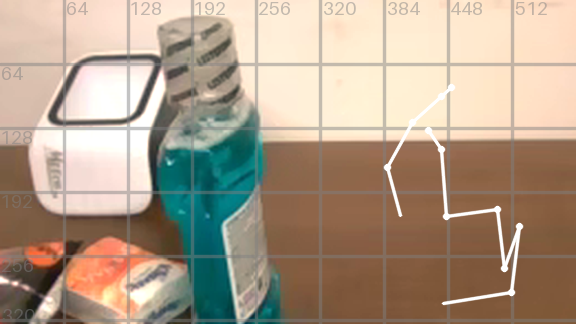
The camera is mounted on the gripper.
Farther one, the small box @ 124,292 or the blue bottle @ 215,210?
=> The small box
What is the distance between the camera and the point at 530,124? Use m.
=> 0.608 m
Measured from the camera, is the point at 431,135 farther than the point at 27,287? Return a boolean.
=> True
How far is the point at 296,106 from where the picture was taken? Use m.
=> 0.642 m
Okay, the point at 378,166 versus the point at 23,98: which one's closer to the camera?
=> The point at 378,166
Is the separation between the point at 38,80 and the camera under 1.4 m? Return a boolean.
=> True
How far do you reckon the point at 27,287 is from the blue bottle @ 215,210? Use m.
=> 0.143 m
